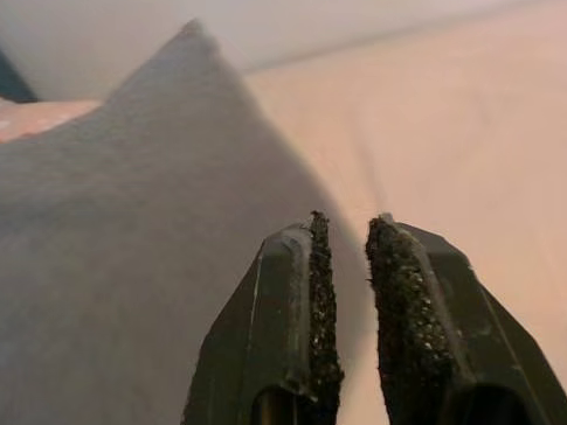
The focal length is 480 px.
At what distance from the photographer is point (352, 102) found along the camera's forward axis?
77.3cm

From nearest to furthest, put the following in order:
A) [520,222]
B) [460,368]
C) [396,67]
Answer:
[460,368] → [520,222] → [396,67]

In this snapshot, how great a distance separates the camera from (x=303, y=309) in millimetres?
70

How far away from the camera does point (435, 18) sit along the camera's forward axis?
86.7cm

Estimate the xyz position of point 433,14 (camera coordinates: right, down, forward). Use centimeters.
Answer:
(27.9, -36.9, 86.5)

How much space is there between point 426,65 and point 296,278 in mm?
786

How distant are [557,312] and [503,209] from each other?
131mm

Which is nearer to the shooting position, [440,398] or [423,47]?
[440,398]

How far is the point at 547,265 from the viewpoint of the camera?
43.5cm

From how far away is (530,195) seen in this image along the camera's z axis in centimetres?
50.2

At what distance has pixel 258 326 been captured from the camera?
6.8cm

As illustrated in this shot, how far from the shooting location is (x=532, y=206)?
1.608 ft

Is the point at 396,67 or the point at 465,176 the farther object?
the point at 396,67

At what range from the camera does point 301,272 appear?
77 mm

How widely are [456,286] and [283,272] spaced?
0.027 m

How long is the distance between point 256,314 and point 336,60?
0.869 m

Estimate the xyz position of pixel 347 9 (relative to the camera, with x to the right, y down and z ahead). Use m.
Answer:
(0.120, -0.380, 0.874)

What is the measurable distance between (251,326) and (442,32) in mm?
886

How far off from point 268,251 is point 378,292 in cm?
2.1

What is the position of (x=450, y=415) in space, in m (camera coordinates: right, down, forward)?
(0.022, 0.026, 0.062)

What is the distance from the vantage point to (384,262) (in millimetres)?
85

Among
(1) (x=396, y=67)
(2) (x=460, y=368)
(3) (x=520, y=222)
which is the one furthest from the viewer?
(1) (x=396, y=67)

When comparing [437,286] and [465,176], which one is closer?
[437,286]
